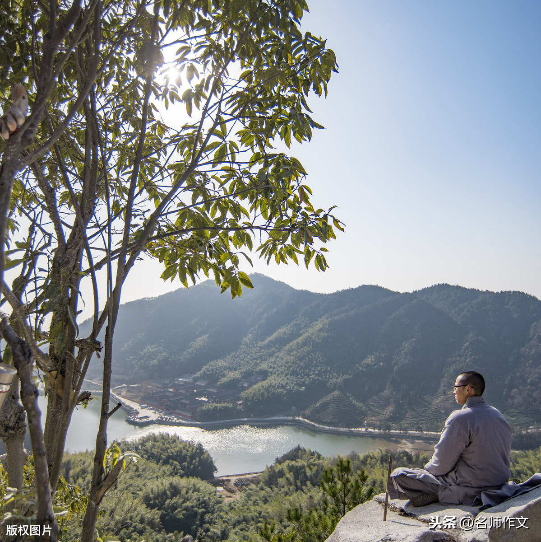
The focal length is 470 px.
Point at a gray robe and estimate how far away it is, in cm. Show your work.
Location: (468, 454)
Edge pixels: (437, 495), (499, 412)
Size in the image = √((499 − 437)² + (495 − 412)²) = 104 px
Actual size ≈ 65.2 cm
Distance = focal length × actual size ÷ size in the image = 470 × 65.2 ÷ 104 = 294.7 cm
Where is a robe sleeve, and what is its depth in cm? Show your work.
Location: (449, 445)
Edge pixels: (435, 475), (460, 411)
Size in the image = √((460 − 435)² + (475 − 411)²) = 69 px
Actual size ≈ 43.6 cm
Distance = focal length × actual size ÷ size in the image = 470 × 43.6 ÷ 69 = 297.0 cm
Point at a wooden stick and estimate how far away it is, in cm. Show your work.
Location: (387, 489)
Edge pixels: (384, 520), (390, 454)
Size in the image = √((390 − 384)² + (520 − 454)²) = 66 px
Actual size ≈ 42.4 cm
Distance = focal length × actual size ÷ size in the image = 470 × 42.4 ÷ 66 = 301.9 cm
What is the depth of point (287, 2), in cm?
254.0
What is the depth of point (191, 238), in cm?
264.3
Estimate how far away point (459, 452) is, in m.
2.960
